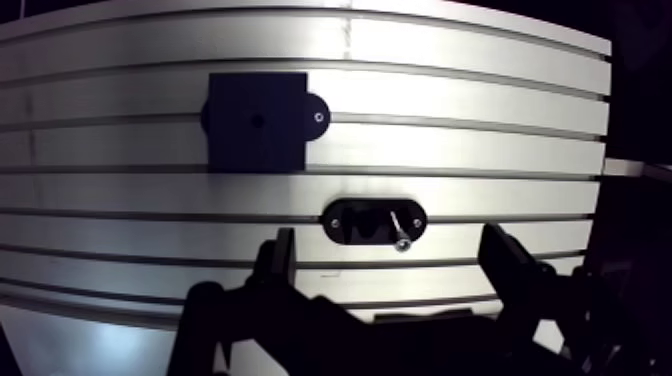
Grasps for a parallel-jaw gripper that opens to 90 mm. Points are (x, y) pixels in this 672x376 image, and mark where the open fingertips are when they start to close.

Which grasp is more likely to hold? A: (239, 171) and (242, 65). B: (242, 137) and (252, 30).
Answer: A

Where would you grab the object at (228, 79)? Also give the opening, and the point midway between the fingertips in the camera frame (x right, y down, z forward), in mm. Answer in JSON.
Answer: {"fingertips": [[207, 118], [315, 119]], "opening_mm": 90, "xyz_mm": [-50, -60, 309]}

